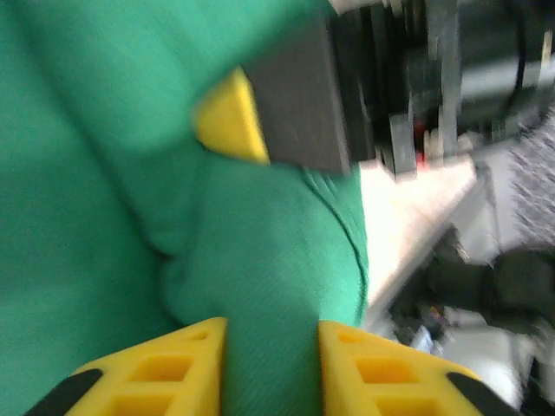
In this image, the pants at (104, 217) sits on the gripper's left.
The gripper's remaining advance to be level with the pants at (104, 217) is 0.07 m.
